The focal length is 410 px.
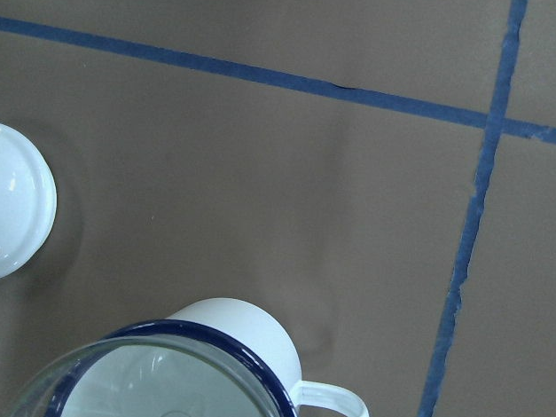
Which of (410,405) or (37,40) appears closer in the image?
(410,405)

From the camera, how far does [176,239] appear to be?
26.9 centimetres

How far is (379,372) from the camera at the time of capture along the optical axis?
251 mm

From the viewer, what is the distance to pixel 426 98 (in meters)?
0.257

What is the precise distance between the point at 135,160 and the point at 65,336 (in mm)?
126

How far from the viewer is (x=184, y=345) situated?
0.569 feet

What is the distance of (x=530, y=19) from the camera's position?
25.3cm

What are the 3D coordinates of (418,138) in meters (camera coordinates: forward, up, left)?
(0.256, 0.043, -0.088)

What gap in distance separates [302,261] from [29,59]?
234 millimetres

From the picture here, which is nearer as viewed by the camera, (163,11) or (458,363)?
(458,363)

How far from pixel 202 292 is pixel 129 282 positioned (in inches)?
1.96

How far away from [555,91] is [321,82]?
0.142 metres

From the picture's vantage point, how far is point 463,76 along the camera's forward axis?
25.5 centimetres

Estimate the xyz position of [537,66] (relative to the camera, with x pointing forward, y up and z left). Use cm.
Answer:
(25.1, 8.7, -15.9)

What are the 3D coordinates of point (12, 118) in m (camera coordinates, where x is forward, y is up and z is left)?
(0.286, 0.062, 0.183)

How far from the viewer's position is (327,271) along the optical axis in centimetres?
25.8

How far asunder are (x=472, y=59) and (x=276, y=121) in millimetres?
127

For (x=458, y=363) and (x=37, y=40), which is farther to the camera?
(x=37, y=40)

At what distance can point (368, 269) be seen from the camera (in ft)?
0.837

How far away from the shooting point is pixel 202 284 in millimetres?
266

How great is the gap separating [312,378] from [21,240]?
205 millimetres
